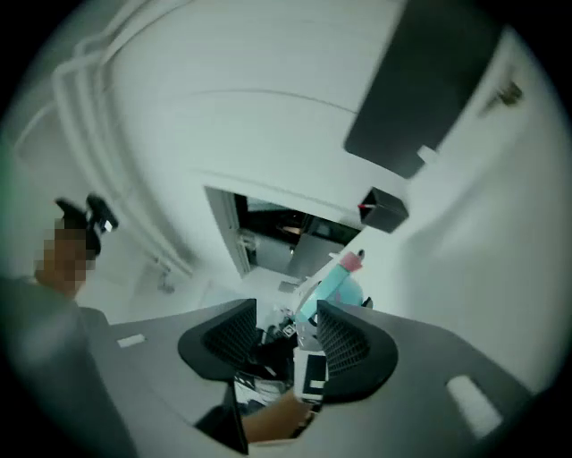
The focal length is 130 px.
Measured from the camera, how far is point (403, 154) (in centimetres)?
24.6

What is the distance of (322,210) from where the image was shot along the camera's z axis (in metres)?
0.762

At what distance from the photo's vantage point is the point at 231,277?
7.937 feet

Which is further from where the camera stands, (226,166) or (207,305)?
(207,305)

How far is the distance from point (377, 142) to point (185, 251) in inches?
129.68

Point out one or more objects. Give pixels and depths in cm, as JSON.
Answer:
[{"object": "bottle", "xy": [335, 286], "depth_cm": 17.7}]

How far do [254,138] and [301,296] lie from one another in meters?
1.387

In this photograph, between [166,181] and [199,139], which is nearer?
[199,139]

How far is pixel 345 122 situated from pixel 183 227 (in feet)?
6.318

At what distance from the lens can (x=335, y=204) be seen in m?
0.732

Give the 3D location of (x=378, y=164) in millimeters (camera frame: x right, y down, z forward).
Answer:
(242, -177, 294)

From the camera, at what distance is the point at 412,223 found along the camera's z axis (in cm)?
28.8

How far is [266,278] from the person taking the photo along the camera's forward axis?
8.057 ft

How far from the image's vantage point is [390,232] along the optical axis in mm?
362

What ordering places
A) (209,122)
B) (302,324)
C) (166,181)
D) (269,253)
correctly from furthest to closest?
1. (269,253)
2. (166,181)
3. (209,122)
4. (302,324)

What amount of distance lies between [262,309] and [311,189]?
222.8 cm

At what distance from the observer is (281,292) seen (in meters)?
2.321

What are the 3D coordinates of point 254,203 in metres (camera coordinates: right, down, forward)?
(-0.379, -0.321, 1.527)
